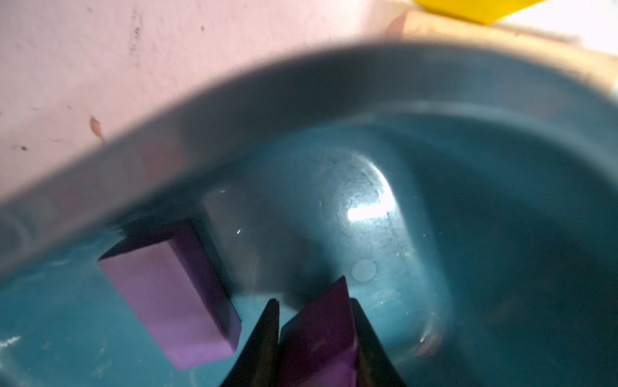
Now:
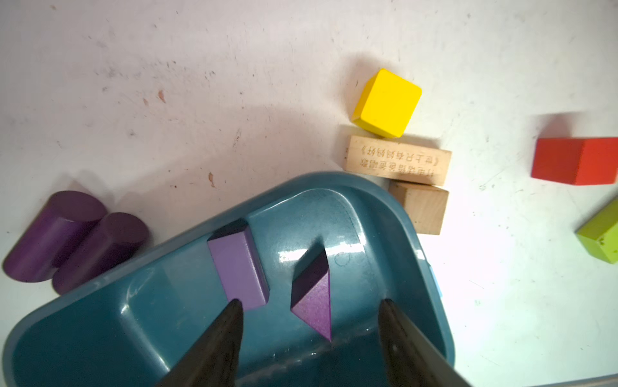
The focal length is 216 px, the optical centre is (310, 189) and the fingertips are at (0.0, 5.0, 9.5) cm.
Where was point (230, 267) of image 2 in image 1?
[156, 304]
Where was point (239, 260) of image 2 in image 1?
[171, 290]
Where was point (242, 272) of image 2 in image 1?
[179, 309]
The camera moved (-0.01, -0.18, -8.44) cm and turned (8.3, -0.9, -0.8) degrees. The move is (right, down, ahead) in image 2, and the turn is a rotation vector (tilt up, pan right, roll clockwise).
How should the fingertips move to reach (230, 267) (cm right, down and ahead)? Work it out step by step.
Match in image 1: (156, 304)
Lens distortion: small
Corrected for the turn = (156, 304) rotated by (-8.3, 0.9, 0.8) degrees = (145, 344)
Disparity in x = 145 − 230 = -85 px
Pixels from centre = 145 − 310 = -165 px
Depth = (focal length × move right − pixels from centre × move ahead) ÷ disparity = (216 × (-0.01) − (-165) × (-8.44)) ÷ (-85) = (-2.16 − 1392.6) ÷ (-85) = -1394.76 ÷ (-85) = 16.4 cm
Right of the camera ≈ -6.0 cm
Down from the camera ≈ 5.5 cm
From the fingertips = (right, down, depth) − fingertips = (-6.0, 5.5, 16.4) − (0.0, 5.0, 9.5) = (-6.0, 0.5, 6.9) cm
Would the fingertips close on that exact spot? no
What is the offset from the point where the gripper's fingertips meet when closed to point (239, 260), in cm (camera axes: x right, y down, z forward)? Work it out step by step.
Match in image 1: (171, 290)
Lens distortion: small
Corrected for the turn = (171, 290) rotated by (-8.3, 0.9, 0.8) degrees = (163, 328)
Disparity in x = 163 − 239 = -76 px
Pixels from centre = 163 − 310 = -147 px
Depth = (focal length × move right − pixels from centre × move ahead) ÷ disparity = (216 × (-0.01) − (-147) × (-8.44)) ÷ (-76) = (-2.16 − 1240.68) ÷ (-76) = -1242.84 ÷ (-76) = 16.4 cm
Right of the camera ≈ -5.3 cm
Down from the camera ≈ 5.0 cm
From the fingertips = (right, down, depth) − fingertips = (-5.3, 5.0, 16.4) − (0.0, 5.0, 9.5) = (-5.3, 0.0, 6.9) cm
Would the fingertips close on that exact spot? no
